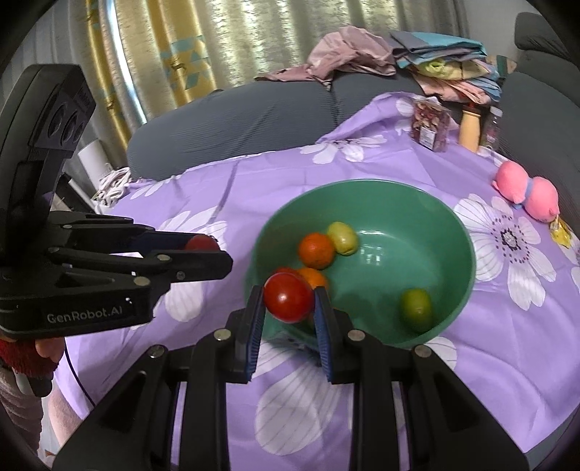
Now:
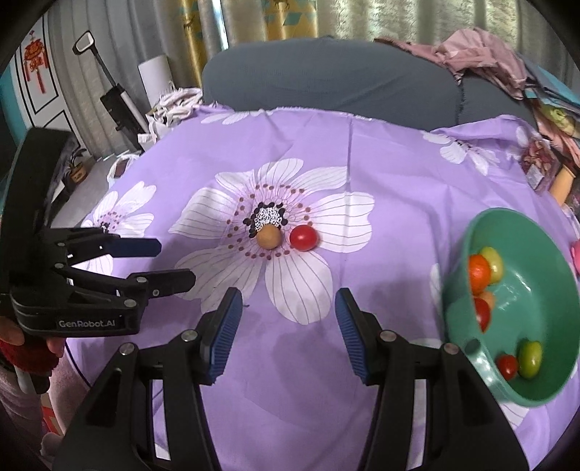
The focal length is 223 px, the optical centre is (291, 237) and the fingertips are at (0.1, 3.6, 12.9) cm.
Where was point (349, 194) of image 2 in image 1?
[210, 225]
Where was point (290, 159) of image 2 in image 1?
[182, 213]
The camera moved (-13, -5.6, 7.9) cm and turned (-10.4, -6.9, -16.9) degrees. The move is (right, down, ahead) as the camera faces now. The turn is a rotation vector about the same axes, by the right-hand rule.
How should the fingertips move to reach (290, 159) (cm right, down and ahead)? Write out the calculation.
Match in image 1: (182, 213)
Lens distortion: too large to triangulate
Depth by eye ~ 32.9 cm
Right of the camera ~ -0.1 cm
Down from the camera ~ -11.9 cm
Offset = (right, down, depth) - fingertips = (-0.1, -11.9, 32.9) - (0.1, 3.6, 12.9) = (-0.2, -15.5, 20.0) cm
Between the fingers? no
